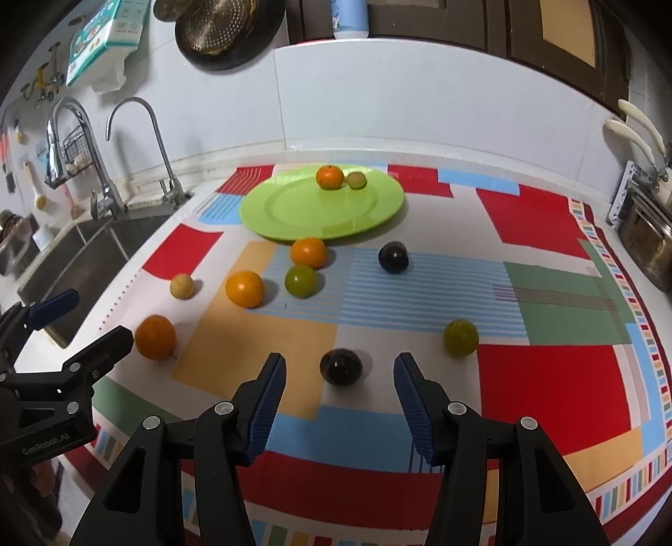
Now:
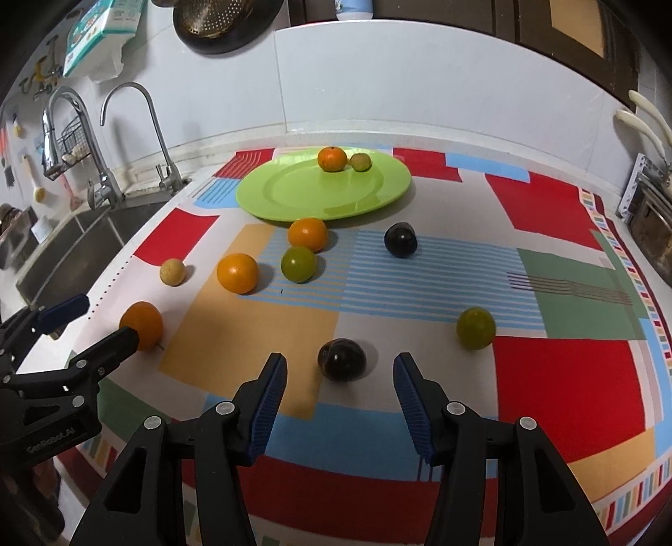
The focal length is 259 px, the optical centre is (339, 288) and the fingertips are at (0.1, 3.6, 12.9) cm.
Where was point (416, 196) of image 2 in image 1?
[409, 213]
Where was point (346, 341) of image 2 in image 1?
[344, 350]
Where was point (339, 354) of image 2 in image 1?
[338, 361]
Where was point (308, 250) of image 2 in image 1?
[309, 268]
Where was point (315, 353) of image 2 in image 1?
[317, 361]
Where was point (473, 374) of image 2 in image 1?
[463, 379]
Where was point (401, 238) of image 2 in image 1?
[394, 256]
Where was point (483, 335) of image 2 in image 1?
[467, 344]
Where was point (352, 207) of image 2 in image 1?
[349, 226]
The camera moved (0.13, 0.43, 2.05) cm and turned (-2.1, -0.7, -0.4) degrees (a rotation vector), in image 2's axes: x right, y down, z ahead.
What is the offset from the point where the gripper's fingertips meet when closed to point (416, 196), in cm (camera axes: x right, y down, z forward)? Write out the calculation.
Same point in image 1: (409, 213)
Lens distortion: small
With the camera's turn undone = (409, 213) rotated by (2.1, 0.7, 0.4) degrees = (414, 203)
Shift in y = 203 − 196 = 7 px, too small to triangulate
Depth by eye ≈ 28.7 cm
Right of the camera ≈ 9.2 cm
Down from the camera ≈ -11.0 cm
From the fingertips = (right, down, depth) − fingertips = (9.2, -11.0, 28.7) − (0.1, 3.6, 12.9) = (9.1, -14.6, 15.8) cm
Between the fingers? no
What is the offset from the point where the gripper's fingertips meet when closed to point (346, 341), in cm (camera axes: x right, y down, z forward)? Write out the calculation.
Same point in image 1: (344, 350)
Lens distortion: small
With the camera's turn undone = (344, 350) rotated by (2.1, 0.7, 0.4) degrees = (347, 340)
Shift in x = 347 − 346 = 1 px, too small to triangulate
Depth by eye ≈ 14.1 cm
Right of the camera = (x − centre x) × depth ÷ focal length = (346 − 339) × 14.1 ÷ 259 = 0.4 cm
Down from the camera = (y − centre y) × depth ÷ focal length = (341 − 288) × 14.1 ÷ 259 = 2.9 cm
From the fingertips = (right, down, depth) − fingertips = (0.4, 2.9, 14.1) − (0.1, 3.6, 12.9) = (0.3, -0.7, 1.2) cm
Between the fingers? maybe
